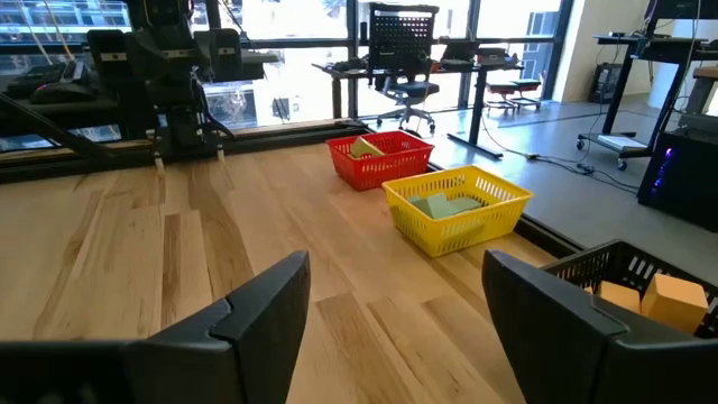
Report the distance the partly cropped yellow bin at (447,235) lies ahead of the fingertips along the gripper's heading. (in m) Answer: 0.267 metres
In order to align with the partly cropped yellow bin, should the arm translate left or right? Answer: right
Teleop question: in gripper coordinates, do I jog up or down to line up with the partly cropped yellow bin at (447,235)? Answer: down
